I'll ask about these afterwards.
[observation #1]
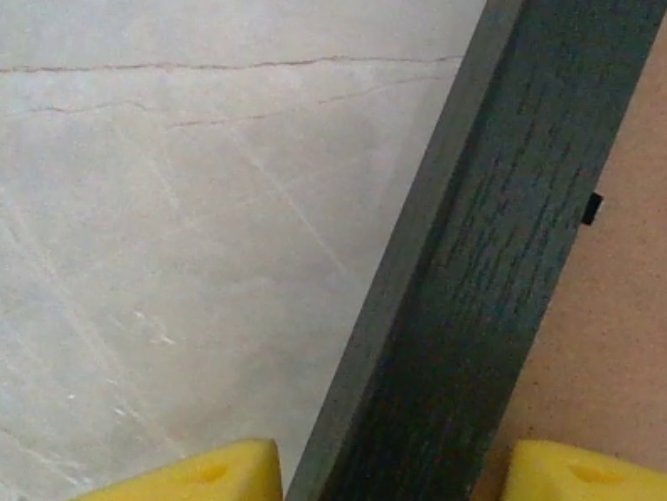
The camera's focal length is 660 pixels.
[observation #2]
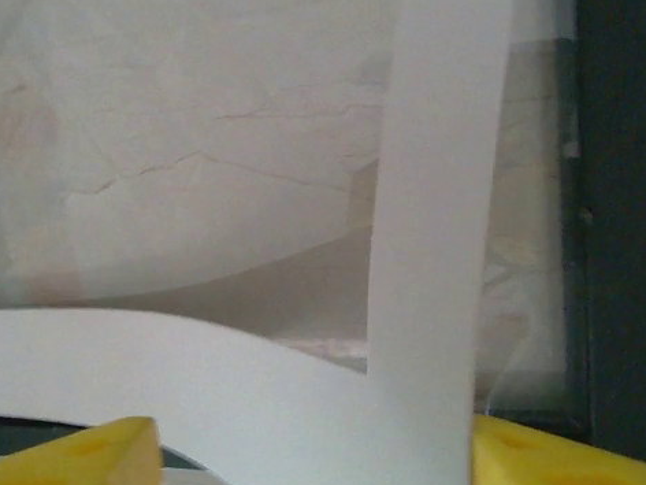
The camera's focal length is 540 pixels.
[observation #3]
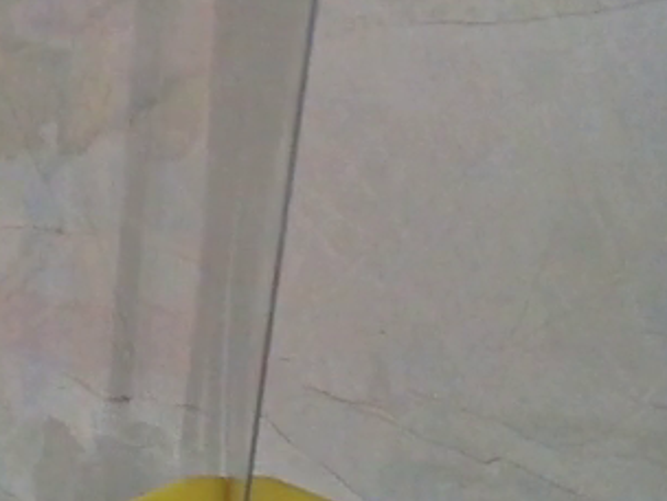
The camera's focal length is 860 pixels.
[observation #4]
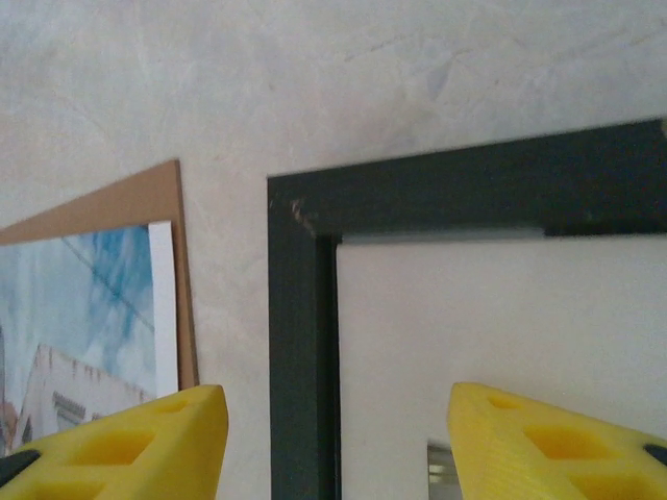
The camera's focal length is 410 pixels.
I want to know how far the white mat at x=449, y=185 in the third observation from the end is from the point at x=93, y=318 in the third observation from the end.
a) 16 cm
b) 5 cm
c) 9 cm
a

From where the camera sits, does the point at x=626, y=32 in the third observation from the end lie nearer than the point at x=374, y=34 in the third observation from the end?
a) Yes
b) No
a

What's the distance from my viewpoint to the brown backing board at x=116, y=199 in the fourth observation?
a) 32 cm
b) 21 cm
b

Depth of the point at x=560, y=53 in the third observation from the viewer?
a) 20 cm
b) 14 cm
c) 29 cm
a

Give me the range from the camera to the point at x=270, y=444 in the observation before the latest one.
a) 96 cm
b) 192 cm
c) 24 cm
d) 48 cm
c

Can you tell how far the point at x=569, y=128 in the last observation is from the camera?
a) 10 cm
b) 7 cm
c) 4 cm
a

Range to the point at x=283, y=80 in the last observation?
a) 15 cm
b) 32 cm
a

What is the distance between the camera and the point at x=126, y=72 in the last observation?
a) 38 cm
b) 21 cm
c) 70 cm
b

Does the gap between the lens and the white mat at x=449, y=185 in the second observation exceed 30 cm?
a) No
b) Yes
a

